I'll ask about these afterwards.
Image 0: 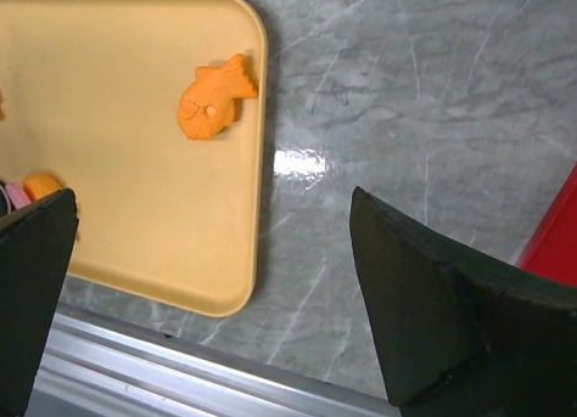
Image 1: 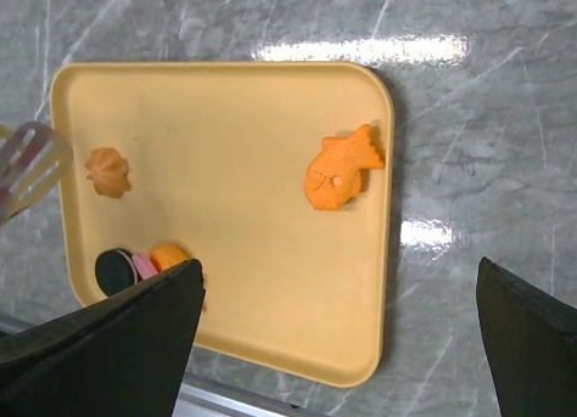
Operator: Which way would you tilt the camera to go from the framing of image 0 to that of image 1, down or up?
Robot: up
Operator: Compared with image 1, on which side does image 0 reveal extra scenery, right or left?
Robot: right
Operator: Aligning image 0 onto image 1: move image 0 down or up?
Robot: down
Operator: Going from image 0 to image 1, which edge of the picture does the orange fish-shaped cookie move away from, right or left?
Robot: left
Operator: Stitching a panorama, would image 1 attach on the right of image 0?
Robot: no
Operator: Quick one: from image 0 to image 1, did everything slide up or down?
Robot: down
